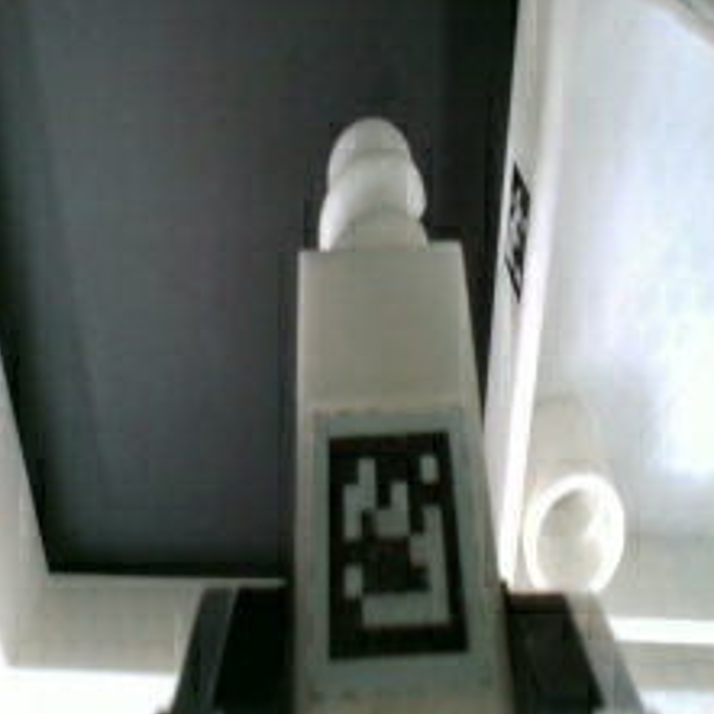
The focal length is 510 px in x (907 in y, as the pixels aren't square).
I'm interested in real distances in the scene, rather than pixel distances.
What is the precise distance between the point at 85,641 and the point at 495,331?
0.177 meters

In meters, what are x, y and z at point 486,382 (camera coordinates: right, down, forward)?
(0.048, 0.005, 0.189)

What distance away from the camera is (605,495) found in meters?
0.170

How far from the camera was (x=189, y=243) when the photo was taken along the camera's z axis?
0.181 meters

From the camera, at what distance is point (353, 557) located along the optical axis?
72 millimetres

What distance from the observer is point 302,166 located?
0.171 m

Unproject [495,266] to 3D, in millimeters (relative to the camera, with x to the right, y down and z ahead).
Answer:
(49, -18, 178)

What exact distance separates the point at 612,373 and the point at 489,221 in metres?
0.058

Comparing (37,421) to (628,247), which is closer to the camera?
(628,247)

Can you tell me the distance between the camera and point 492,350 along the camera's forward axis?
18.1 centimetres

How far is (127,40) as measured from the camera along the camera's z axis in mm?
163

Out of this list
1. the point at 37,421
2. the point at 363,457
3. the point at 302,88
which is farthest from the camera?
the point at 37,421

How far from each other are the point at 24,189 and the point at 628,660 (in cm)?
24.4

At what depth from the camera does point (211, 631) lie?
75mm

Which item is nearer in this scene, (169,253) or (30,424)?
(169,253)

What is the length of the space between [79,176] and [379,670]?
157mm

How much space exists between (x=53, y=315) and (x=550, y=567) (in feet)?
0.625

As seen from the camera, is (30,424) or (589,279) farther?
(30,424)

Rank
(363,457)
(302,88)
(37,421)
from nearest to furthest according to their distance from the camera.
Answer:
(363,457)
(302,88)
(37,421)

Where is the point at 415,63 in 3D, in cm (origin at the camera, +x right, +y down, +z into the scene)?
(1.8, -5.2, 16.1)

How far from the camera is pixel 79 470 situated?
21.0cm

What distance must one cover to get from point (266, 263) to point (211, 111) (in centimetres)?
3.4

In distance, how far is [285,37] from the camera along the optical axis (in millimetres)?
160
